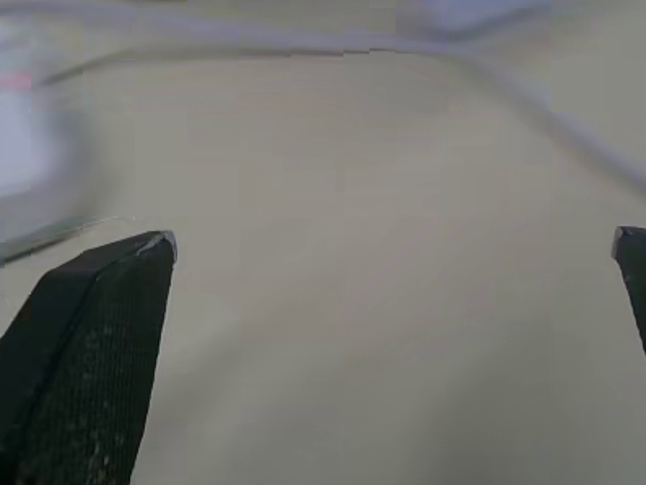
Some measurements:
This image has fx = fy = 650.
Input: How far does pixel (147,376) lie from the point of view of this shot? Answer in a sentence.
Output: It's about 3.6 inches away.
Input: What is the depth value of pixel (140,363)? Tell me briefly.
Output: Approximately 3.5 inches.
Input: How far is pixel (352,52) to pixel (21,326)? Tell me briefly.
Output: About 7.9 inches apart.
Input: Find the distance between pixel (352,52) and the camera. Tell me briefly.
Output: 9.8 inches from the camera.
